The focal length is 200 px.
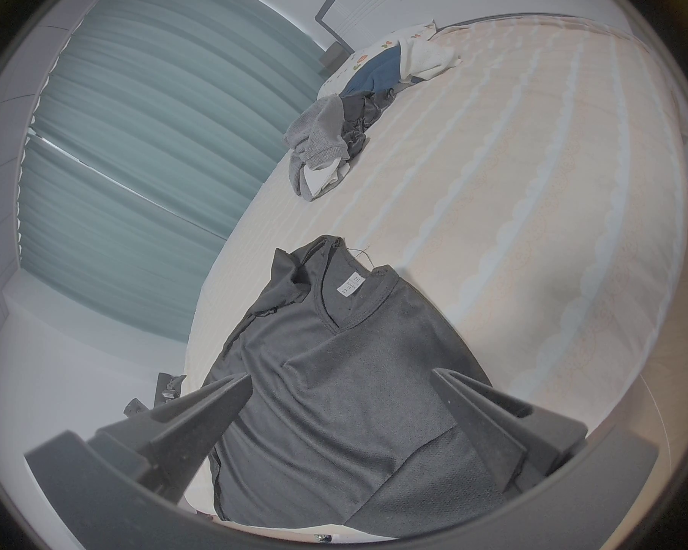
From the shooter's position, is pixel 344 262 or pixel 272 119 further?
pixel 272 119

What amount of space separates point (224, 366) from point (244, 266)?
1.086ft

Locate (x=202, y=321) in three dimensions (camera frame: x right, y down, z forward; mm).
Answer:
(-696, 231, 823)

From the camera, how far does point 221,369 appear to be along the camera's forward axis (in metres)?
0.41

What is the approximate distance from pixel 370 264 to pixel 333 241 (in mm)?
77

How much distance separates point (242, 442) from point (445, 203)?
473 millimetres

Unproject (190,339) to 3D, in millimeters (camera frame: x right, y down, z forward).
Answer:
(-915, 384, 952)

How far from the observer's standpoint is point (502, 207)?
0.481 feet

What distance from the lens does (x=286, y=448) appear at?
194 mm

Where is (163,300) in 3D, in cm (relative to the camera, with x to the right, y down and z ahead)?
(-190.3, 26.5, 158.8)

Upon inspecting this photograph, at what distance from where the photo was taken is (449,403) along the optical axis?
72 millimetres

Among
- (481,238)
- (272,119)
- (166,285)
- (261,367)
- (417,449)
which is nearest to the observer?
(417,449)

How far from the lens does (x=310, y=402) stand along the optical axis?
0.20 metres

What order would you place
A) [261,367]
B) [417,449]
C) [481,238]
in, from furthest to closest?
[261,367] > [481,238] > [417,449]

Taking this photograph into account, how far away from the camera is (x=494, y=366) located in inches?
4.39

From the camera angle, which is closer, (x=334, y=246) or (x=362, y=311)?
(x=362, y=311)

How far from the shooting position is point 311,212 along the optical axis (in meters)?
0.40

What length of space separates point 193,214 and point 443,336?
1836 millimetres

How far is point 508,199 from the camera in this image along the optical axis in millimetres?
144

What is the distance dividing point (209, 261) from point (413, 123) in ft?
6.22

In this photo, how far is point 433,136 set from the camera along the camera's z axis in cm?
24.3

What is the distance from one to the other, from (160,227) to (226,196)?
2.157 ft

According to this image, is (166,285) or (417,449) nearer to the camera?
(417,449)
